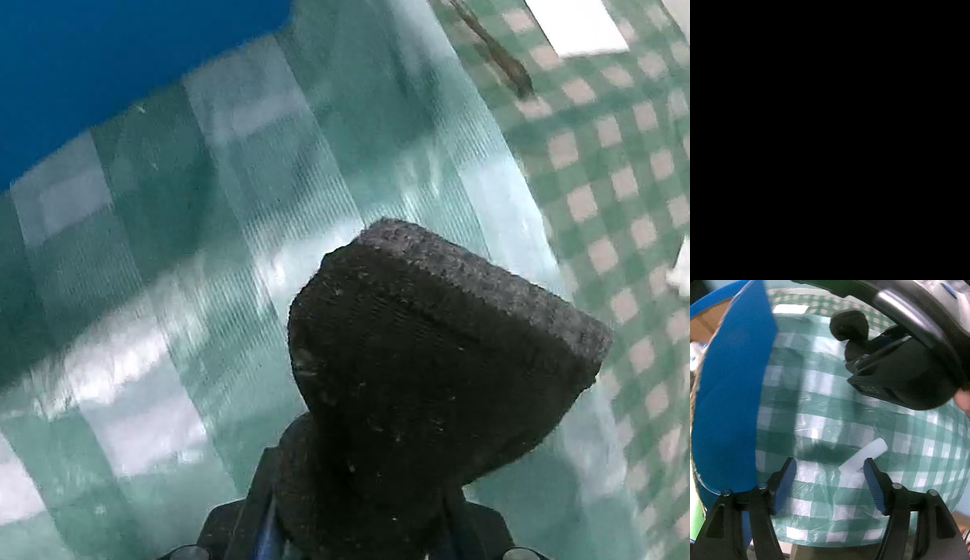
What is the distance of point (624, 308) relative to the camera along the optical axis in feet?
1.609

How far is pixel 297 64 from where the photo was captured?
0.132m

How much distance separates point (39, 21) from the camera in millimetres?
73

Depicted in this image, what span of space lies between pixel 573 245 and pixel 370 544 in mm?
473

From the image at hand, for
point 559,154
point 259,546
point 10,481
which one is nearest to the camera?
point 259,546

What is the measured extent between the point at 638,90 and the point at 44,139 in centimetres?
60.7

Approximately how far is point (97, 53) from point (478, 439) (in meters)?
0.110

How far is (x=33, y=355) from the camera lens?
0.118 m

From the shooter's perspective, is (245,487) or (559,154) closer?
(245,487)

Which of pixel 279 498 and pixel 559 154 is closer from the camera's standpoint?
pixel 279 498

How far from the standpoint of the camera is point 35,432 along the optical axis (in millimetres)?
115

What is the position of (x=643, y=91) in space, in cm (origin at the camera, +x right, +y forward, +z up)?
(35.2, 50.1, 23.8)

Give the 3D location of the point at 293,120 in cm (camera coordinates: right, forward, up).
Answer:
(-1.4, 13.0, 4.3)

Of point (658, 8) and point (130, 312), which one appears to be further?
point (658, 8)

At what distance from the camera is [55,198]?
0.123 m

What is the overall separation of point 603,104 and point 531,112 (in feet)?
0.321

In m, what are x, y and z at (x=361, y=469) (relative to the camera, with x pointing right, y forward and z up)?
(0.003, 0.082, -0.032)

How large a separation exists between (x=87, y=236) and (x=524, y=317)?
4.32 inches

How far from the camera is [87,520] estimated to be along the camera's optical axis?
114 mm

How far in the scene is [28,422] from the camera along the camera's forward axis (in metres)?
0.115

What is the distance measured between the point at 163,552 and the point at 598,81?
60.3cm

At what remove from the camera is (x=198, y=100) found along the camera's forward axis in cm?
12.9

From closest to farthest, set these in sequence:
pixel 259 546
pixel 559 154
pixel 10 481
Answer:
pixel 259 546
pixel 10 481
pixel 559 154
